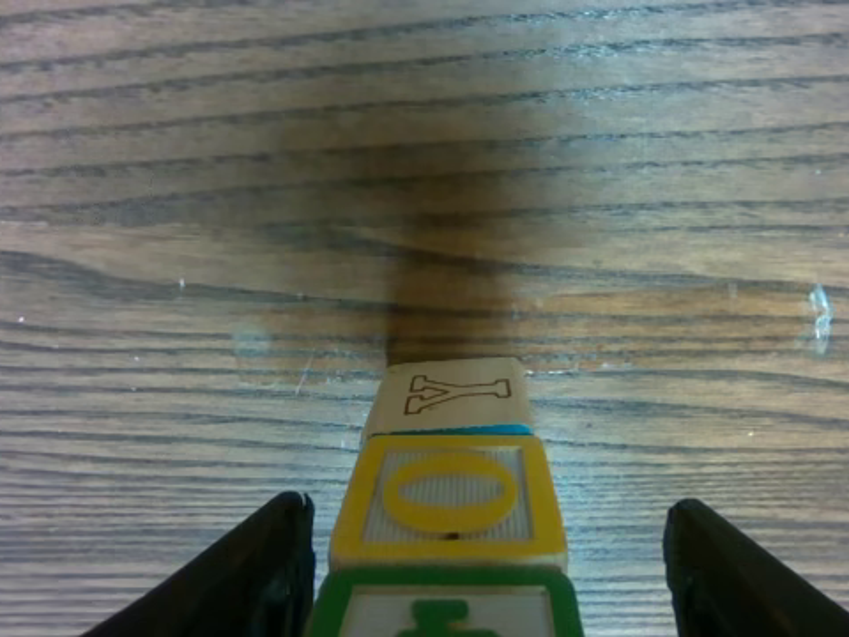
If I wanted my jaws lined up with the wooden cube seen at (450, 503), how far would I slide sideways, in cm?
left 0.7 centimetres

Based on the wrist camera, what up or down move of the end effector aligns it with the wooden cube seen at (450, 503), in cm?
up 1.5 centimetres

